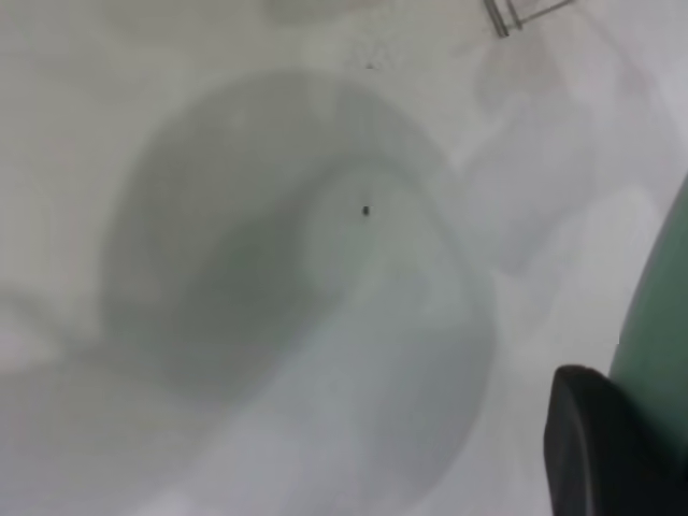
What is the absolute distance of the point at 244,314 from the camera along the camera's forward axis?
255 millimetres

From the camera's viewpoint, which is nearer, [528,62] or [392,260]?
[392,260]

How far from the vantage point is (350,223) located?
29.3 cm

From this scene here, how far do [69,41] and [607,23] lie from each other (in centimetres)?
37.1

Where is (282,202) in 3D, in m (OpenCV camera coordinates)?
(-0.028, -0.026, 0.270)

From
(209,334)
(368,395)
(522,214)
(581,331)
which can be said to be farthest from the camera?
(581,331)

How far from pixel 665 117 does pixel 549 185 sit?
0.176 meters

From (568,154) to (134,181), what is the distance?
0.282 metres

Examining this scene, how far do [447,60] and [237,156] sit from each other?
0.143 m

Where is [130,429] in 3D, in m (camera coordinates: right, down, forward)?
(-0.074, 0.055, 0.223)

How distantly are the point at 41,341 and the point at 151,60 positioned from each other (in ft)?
0.340

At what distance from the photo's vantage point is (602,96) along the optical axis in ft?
1.463

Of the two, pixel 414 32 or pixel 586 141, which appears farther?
pixel 586 141

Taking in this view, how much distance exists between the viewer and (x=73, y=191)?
216 mm

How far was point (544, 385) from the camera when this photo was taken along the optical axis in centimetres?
38.2

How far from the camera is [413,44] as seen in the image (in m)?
0.327

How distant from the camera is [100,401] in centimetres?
21.7

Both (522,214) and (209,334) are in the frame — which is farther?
(522,214)

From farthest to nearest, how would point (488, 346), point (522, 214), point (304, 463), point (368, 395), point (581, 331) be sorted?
1. point (581, 331)
2. point (522, 214)
3. point (488, 346)
4. point (368, 395)
5. point (304, 463)

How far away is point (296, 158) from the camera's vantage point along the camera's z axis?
27.5 centimetres

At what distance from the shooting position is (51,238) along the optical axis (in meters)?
0.210

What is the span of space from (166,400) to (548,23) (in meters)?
0.323

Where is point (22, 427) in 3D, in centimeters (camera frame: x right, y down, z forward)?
(-10.0, 4.9, 20.2)
